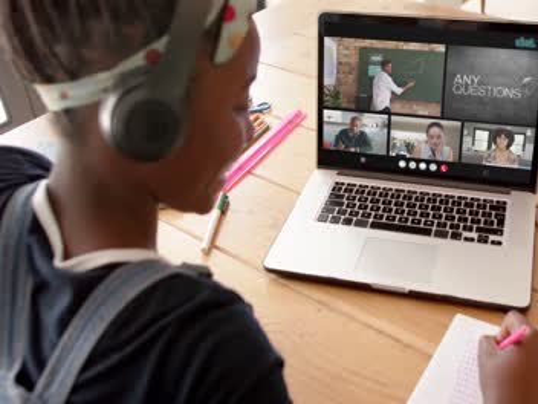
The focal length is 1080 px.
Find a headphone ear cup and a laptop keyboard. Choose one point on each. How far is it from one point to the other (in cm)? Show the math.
Headphone ear cup: pixel (139, 121), depth ≈ 105.8 cm
Laptop keyboard: pixel (416, 213), depth ≈ 155.9 cm
Offset across the image ≈ 31.2 cm
Depth offset = 155.9 − 105.8 = 50.1 cm
Straight-line distance = √(offset across the image² + depth offset²) = √(31.2² + 50.1²) = 59.0 cm
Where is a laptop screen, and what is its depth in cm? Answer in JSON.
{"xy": [434, 97], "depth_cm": 158.0}
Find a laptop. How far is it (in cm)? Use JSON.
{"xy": [424, 158], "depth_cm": 160.4}
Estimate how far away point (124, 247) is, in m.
1.141
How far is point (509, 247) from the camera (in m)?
1.499
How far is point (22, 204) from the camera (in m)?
1.153
